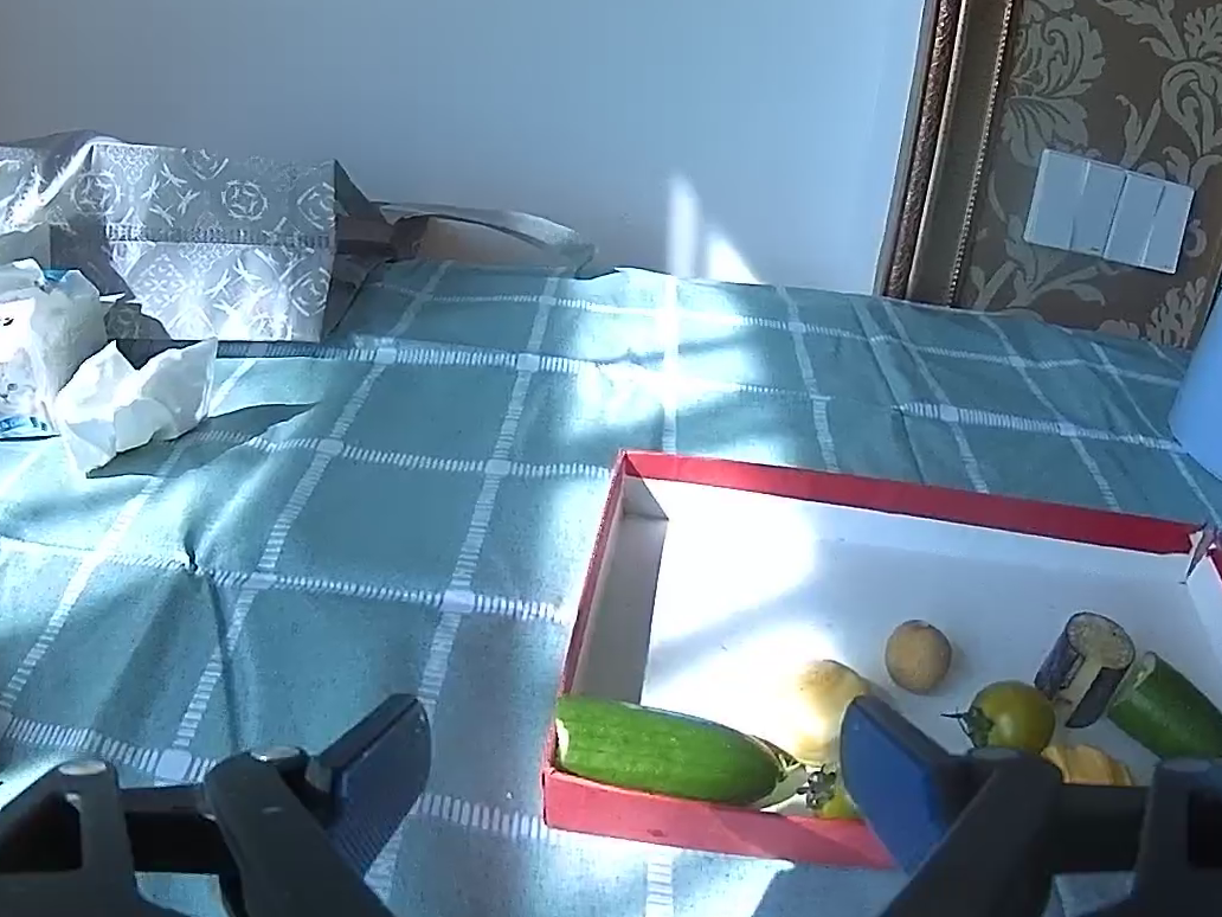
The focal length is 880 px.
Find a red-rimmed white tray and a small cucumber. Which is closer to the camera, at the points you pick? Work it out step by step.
Red-rimmed white tray: pixel (726, 574), depth ≈ 39.3 cm
Small cucumber: pixel (608, 739), depth ≈ 27.2 cm
Depths: 27.2 < 39.3
Answer: small cucumber
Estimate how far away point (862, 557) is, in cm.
40.8
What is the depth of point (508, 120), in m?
0.752
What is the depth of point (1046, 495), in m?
0.477
